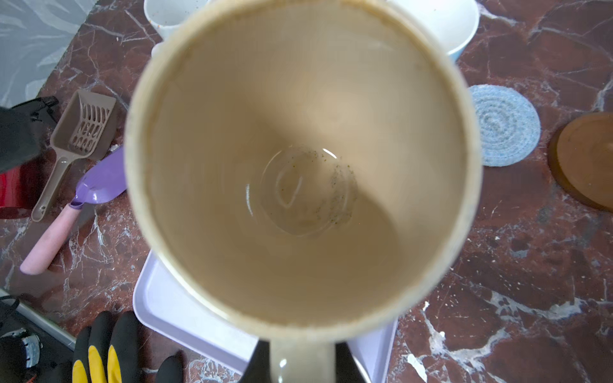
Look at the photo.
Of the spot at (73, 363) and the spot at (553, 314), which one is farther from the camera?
the spot at (73, 363)

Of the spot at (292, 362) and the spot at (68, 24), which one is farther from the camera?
the spot at (68, 24)

